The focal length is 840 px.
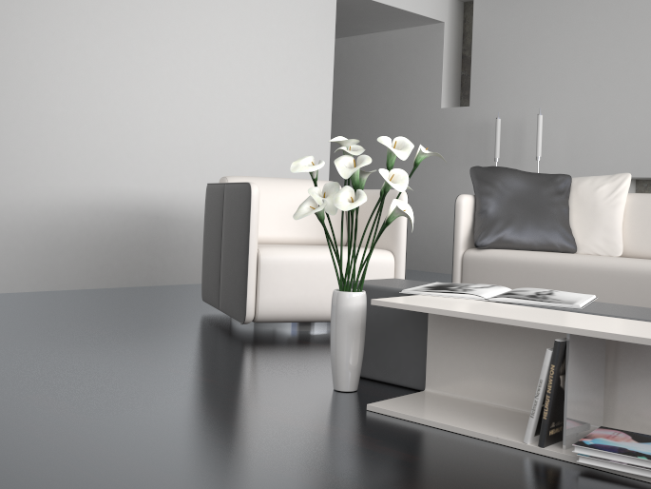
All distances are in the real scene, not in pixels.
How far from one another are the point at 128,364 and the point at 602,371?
1.58 meters

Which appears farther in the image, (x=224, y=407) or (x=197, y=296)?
(x=197, y=296)

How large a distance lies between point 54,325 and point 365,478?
225cm

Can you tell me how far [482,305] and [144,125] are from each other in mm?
3499

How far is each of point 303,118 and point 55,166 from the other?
2.04 meters

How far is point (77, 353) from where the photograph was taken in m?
3.08

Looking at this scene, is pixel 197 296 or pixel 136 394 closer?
pixel 136 394

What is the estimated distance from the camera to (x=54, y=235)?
16.2 ft

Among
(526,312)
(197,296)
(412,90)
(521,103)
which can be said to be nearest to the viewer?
(526,312)

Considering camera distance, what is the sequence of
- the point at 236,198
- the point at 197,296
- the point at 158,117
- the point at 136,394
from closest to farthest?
the point at 136,394 < the point at 236,198 < the point at 197,296 < the point at 158,117

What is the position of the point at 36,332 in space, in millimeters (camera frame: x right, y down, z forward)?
(-1192, 360, 3496)

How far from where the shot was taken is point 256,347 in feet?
11.0

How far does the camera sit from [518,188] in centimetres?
444

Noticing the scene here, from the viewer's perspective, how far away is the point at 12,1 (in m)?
4.66

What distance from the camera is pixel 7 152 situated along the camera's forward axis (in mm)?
4702

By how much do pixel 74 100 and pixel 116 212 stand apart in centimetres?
74

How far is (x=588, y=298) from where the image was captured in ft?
8.48

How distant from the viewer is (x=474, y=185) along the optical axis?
4441 millimetres

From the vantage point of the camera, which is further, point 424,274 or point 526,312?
point 424,274

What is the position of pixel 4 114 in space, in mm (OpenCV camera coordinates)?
(-1804, -730, 4673)

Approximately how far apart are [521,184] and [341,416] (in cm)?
247

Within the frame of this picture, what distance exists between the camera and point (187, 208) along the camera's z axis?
18.4 ft

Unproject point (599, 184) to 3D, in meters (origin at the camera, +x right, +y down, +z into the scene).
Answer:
(1.47, -0.33, 4.47)
